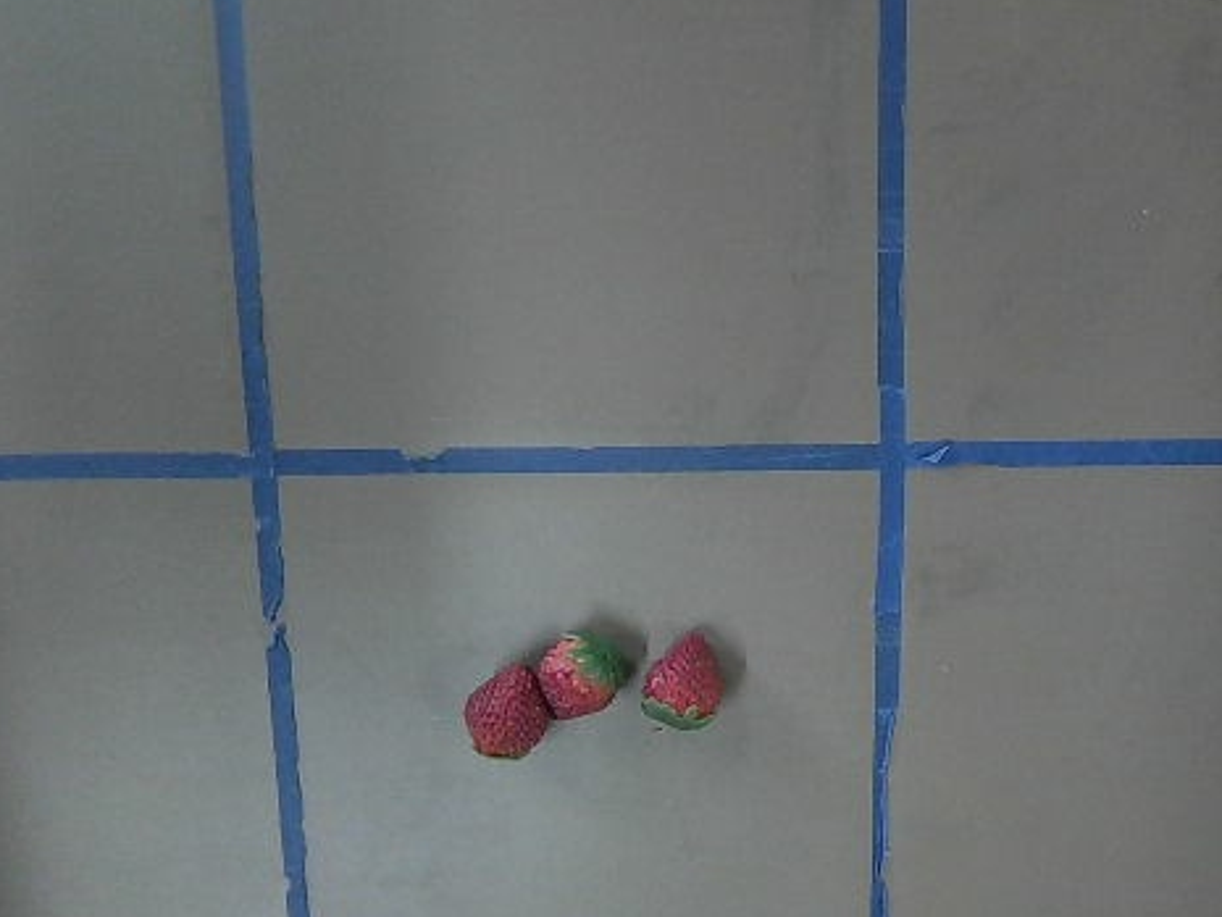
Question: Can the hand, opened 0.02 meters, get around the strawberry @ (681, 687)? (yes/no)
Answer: No.

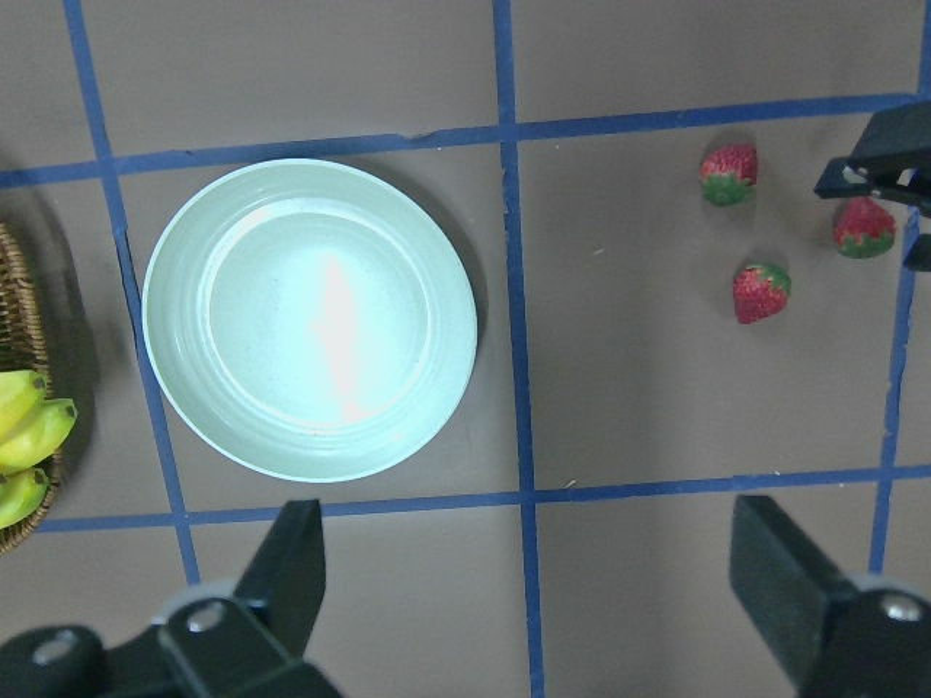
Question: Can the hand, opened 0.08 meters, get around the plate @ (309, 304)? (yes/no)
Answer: No.

